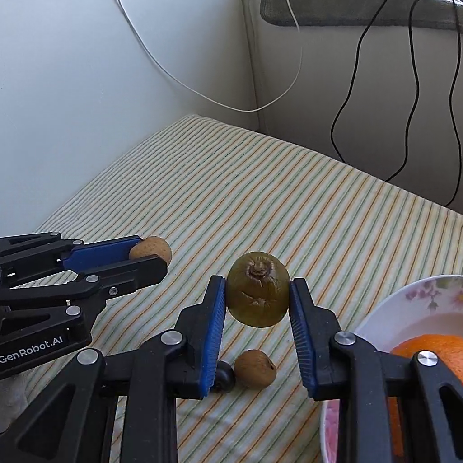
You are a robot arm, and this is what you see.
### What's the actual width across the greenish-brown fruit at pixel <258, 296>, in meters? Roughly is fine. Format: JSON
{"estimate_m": 0.03}

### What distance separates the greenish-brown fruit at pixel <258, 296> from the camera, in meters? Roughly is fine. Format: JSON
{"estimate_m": 0.11}

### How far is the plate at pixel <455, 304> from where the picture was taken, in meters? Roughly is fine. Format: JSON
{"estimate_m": 0.15}

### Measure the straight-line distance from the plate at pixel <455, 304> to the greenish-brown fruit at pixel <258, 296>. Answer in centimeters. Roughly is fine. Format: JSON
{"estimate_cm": 15}

